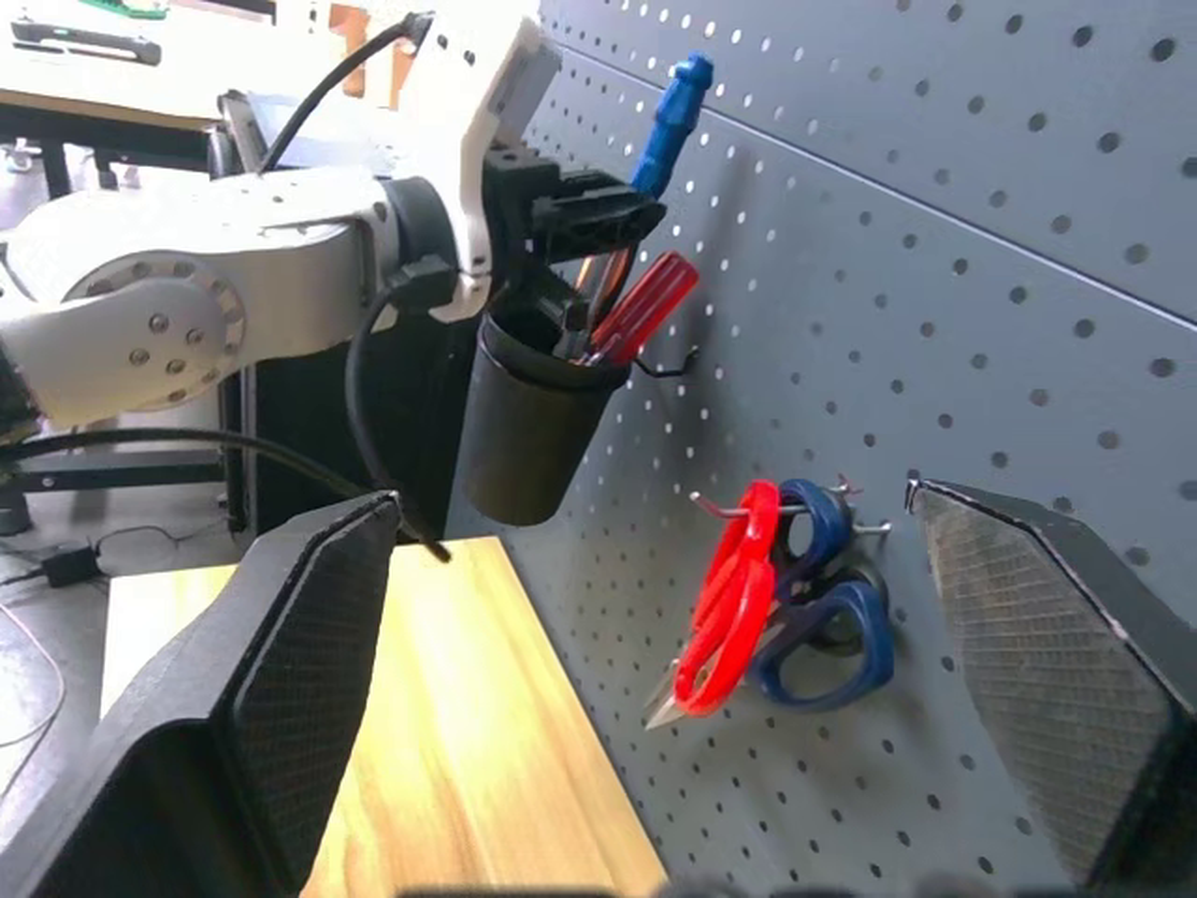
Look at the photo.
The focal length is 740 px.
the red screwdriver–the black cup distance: 8 cm.
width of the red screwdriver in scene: 2 cm.
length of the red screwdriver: 6 cm.
